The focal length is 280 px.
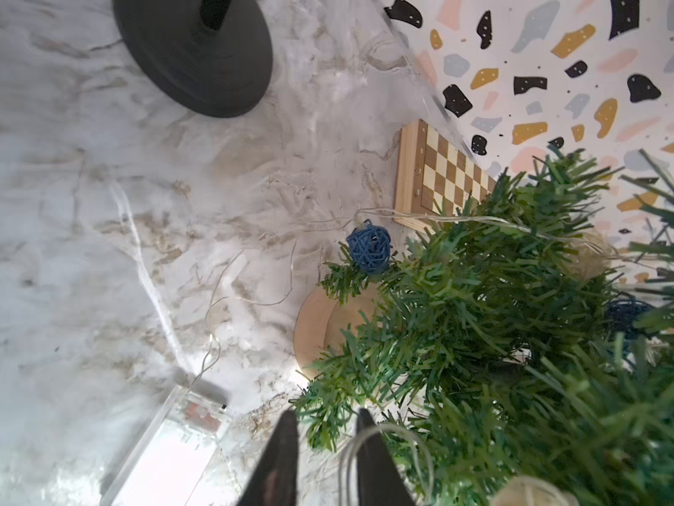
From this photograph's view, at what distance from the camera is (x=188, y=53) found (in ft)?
0.69

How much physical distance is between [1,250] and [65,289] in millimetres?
35

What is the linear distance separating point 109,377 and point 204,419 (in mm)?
73

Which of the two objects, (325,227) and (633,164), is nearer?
(325,227)

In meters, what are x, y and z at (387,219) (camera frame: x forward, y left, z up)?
(0.369, -0.065, 0.039)

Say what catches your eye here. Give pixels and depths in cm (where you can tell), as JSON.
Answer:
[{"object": "string light", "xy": [476, 219]}, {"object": "clear battery box", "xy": [174, 441]}, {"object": "blue ball", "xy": [368, 245], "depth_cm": 18.6}]

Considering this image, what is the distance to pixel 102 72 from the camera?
19.0cm

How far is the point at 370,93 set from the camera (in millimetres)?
356

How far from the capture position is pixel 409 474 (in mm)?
121

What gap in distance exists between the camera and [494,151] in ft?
1.78

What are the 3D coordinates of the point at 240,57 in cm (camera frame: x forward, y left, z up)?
(23.6, 8.0, 15.0)

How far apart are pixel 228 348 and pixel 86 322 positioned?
0.318 ft

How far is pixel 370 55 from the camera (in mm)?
359

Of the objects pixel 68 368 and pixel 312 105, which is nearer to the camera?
pixel 68 368

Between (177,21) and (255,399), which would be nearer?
(177,21)

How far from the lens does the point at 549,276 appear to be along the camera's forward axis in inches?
5.04

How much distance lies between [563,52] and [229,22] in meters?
0.41

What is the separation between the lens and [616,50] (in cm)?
36.1
